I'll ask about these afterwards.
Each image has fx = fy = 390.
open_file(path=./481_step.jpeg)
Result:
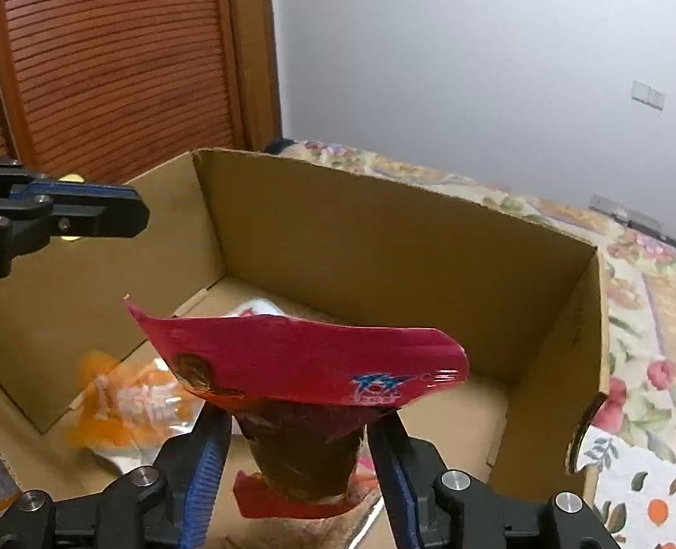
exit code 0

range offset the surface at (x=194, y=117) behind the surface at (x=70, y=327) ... 80 cm.
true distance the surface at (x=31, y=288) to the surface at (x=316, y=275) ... 21 cm.
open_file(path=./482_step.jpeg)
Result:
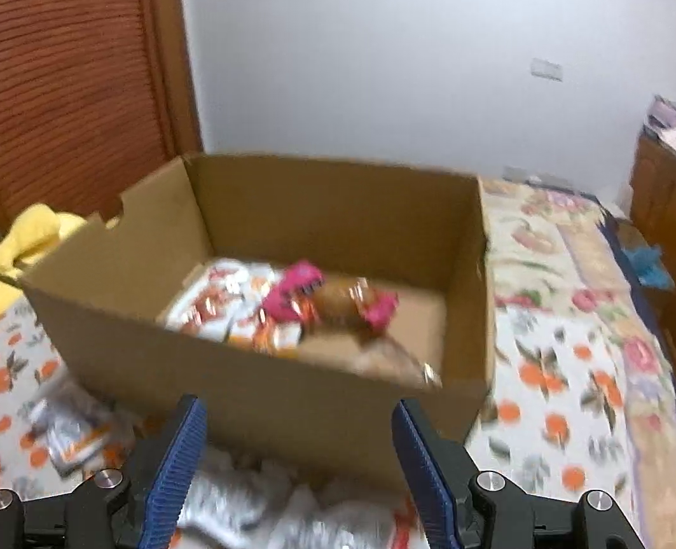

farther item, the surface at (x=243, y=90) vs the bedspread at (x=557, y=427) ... The surface at (x=243, y=90).
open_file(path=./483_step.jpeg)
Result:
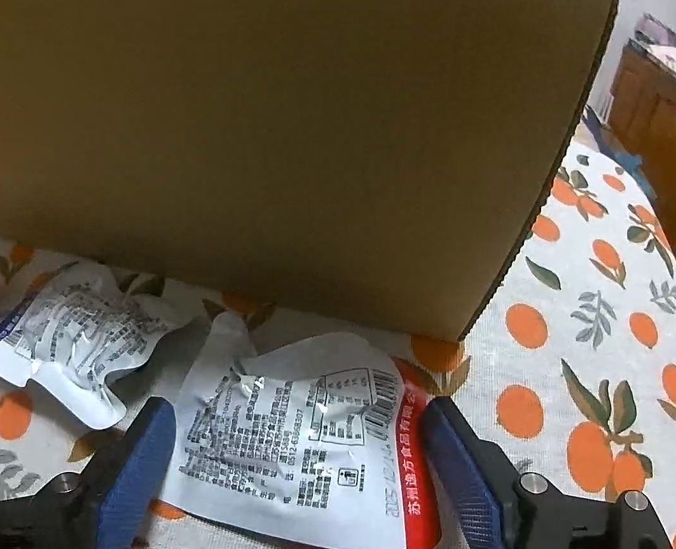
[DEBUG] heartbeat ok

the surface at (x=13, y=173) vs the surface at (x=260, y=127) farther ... The surface at (x=13, y=173).
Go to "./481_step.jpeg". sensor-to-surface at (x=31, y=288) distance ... 20 cm.
